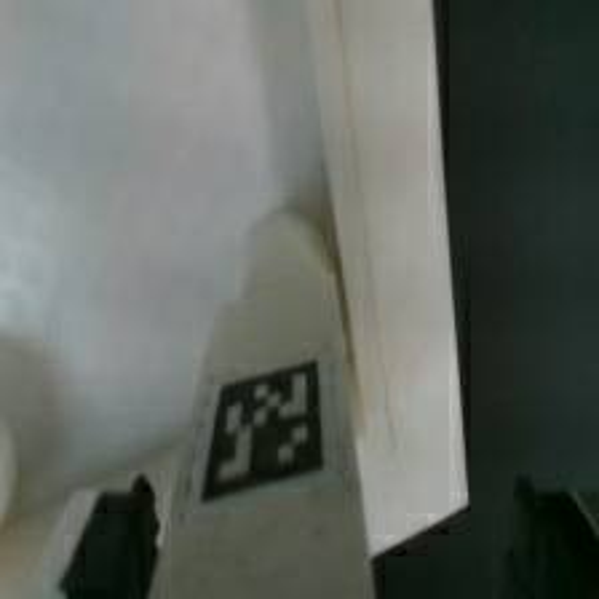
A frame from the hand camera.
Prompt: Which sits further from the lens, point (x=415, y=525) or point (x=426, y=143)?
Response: point (x=415, y=525)

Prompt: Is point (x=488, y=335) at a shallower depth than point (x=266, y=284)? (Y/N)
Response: N

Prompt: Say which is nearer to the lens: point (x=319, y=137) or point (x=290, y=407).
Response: point (x=290, y=407)

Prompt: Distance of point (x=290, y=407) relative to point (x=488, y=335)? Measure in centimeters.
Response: 9.8

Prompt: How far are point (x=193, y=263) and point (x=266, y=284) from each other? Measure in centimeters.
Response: 3.6

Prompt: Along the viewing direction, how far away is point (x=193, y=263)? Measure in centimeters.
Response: 13.8

